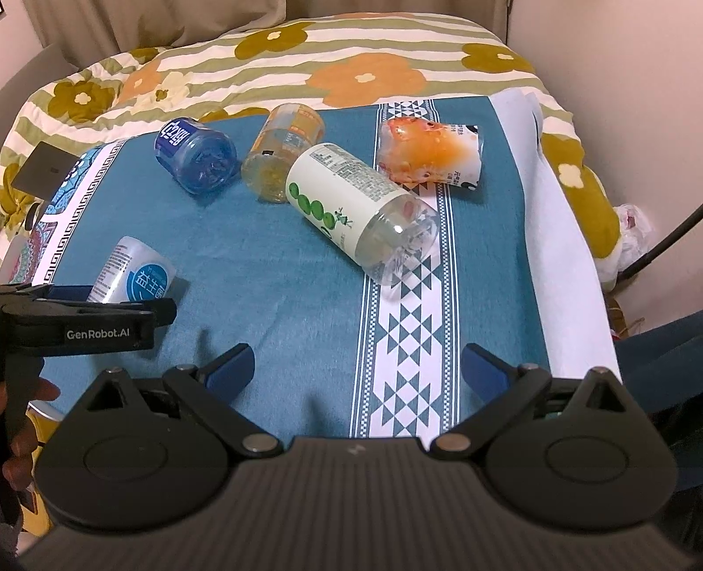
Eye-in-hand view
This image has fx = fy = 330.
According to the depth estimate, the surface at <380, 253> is 217mm from the camera.
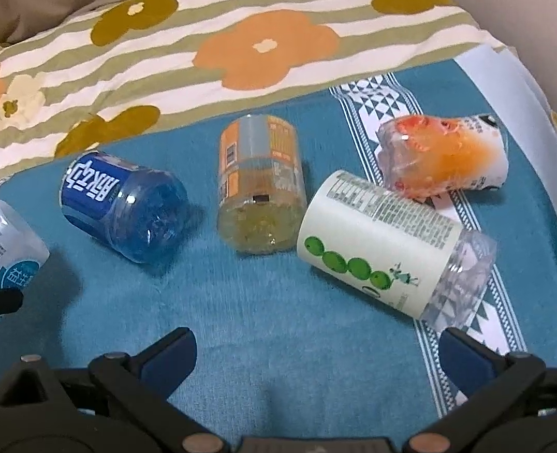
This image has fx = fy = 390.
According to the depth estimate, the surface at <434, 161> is 234mm from the camera.
